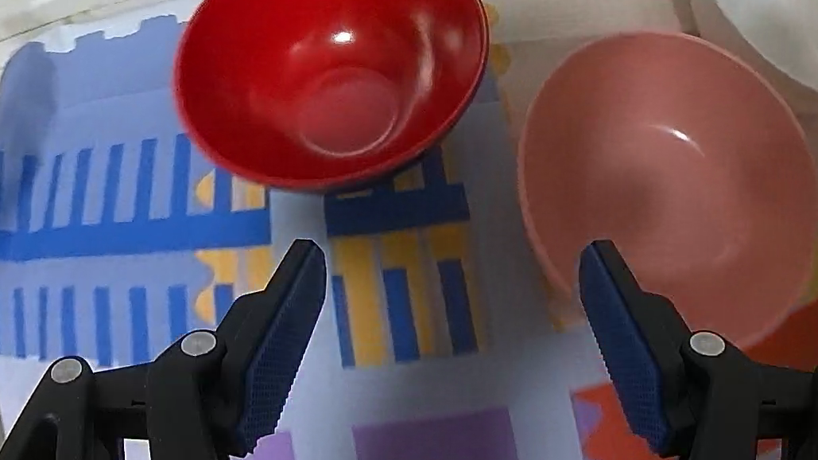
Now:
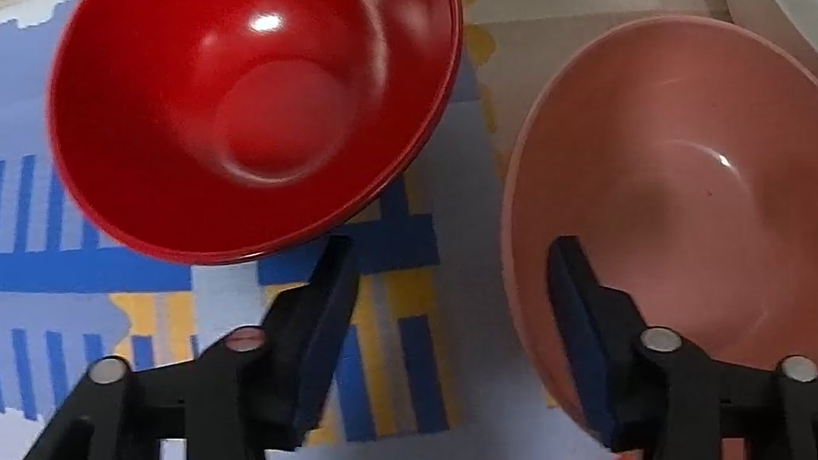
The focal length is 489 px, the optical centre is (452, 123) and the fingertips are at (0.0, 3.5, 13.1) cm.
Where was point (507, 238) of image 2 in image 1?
[523, 201]
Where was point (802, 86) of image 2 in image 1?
[754, 86]
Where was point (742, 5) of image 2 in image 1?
[705, 24]
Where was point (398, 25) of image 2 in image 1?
[442, 44]
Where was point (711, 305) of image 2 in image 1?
[683, 254]
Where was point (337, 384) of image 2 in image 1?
[388, 316]
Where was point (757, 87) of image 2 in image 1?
[716, 87]
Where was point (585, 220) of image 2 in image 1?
[580, 187]
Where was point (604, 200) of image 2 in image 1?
[595, 172]
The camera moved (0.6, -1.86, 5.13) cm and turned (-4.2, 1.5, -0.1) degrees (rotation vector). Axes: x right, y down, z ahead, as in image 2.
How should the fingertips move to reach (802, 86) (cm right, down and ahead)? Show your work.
Same point in image 1: (754, 86)
Lens distortion: too large to triangulate
Depth: about 12.5 cm
Right of the camera: about 11.0 cm
Down from the camera: about -1.2 cm
Offset = (right, down, depth) - fingertips = (11.0, -1.2, 12.5) - (0.0, 3.5, 13.1) = (11.0, -4.7, -0.6) cm
Would the fingertips close on that exact spot? no
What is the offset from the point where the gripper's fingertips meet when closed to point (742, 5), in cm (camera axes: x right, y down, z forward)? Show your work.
Same point in image 1: (705, 24)
Lens distortion: too large to triangulate
Depth: about 15.9 cm
Right of the camera: about 11.0 cm
Down from the camera: about -4.5 cm
Offset = (right, down, depth) - fingertips = (11.0, -4.5, 15.9) - (0.0, 3.5, 13.1) = (11.0, -8.0, 2.8) cm
Would the fingertips close on that exact spot? no
